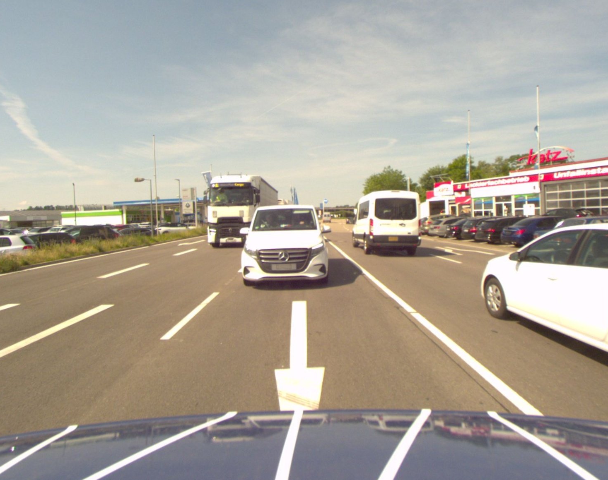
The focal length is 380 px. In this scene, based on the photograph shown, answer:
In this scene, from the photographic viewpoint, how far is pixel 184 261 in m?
14.8

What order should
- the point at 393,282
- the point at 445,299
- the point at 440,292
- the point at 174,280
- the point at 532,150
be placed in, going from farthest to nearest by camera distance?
1. the point at 532,150
2. the point at 174,280
3. the point at 393,282
4. the point at 440,292
5. the point at 445,299

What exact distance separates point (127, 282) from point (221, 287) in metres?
2.96

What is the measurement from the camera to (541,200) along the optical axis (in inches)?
1284

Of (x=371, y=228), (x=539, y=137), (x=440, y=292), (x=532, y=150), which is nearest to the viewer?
(x=440, y=292)

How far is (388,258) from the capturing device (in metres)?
15.2

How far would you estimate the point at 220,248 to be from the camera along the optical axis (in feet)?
68.3

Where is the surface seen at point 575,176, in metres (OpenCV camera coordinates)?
(21.32, -5.02, 29.67)

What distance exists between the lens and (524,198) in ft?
112

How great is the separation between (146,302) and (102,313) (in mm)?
934

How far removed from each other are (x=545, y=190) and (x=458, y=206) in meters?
19.7

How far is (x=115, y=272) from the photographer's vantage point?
12.0 metres

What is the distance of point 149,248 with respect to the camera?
21.1m

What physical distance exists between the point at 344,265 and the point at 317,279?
162 inches

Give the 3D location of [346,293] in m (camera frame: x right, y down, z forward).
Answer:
(0.89, 1.13, 8.16)

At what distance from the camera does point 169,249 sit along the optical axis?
66.5 ft

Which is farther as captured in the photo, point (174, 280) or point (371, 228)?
point (371, 228)

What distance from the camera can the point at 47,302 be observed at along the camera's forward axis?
7912mm

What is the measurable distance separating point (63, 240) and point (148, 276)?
967 cm

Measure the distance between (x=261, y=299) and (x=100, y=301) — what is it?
3327 mm

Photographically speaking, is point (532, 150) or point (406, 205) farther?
point (532, 150)

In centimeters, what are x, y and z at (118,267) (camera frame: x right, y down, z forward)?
(-654, 93, 1325)

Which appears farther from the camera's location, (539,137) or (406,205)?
(539,137)
